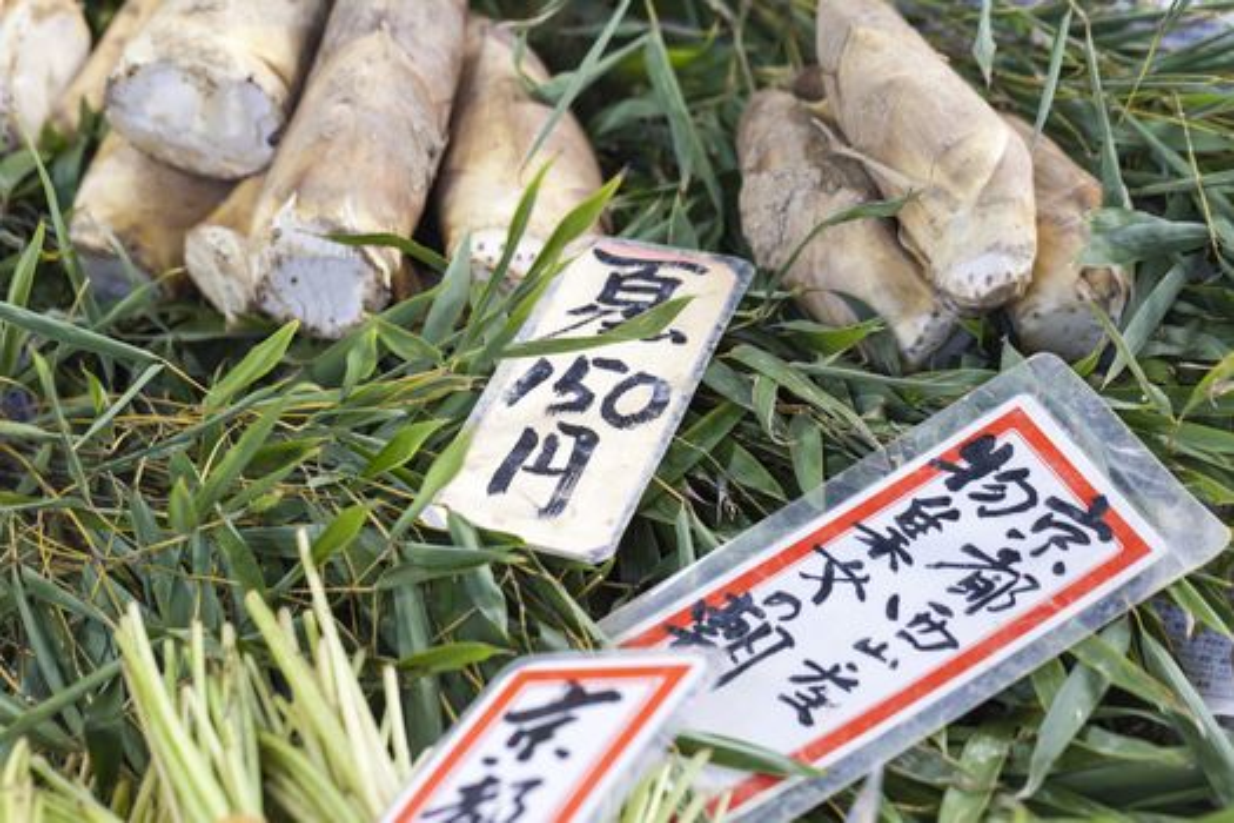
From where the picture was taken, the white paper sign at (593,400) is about 45.5 inches away.
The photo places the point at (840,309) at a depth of 48.4 inches.
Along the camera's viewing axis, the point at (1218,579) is 43.1 inches out.
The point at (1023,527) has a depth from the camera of 43.2 inches.
